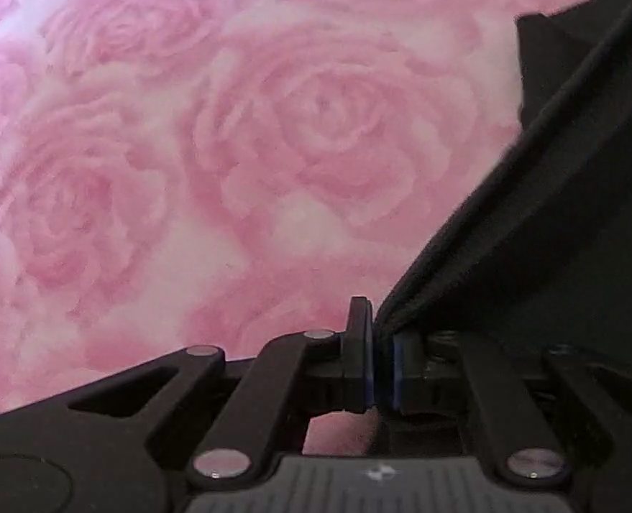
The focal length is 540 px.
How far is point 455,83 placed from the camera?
22.3 cm

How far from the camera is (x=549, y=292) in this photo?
160mm

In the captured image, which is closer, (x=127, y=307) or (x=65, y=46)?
(x=127, y=307)

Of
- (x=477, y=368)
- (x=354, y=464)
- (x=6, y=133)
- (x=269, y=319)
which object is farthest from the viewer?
(x=6, y=133)

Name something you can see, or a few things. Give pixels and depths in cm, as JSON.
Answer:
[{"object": "pink rose-patterned blanket", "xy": [173, 96], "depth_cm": 26.0}]

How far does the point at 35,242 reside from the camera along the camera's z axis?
24.2 centimetres

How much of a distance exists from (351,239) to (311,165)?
0.128 feet

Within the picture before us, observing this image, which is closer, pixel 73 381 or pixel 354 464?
pixel 354 464

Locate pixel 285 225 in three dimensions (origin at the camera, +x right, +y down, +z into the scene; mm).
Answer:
(-12, -12, 214)

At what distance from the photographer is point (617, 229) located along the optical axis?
15.6 cm

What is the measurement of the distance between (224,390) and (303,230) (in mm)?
120

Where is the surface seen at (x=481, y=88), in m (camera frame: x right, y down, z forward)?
(0.071, -0.073, 0.218)

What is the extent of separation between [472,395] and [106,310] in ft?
0.575

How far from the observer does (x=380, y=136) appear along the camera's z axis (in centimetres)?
22.0

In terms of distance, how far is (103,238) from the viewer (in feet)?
0.765

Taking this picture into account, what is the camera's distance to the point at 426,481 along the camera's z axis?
0.062 metres

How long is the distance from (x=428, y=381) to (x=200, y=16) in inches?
10.12

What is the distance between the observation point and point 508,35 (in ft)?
0.743
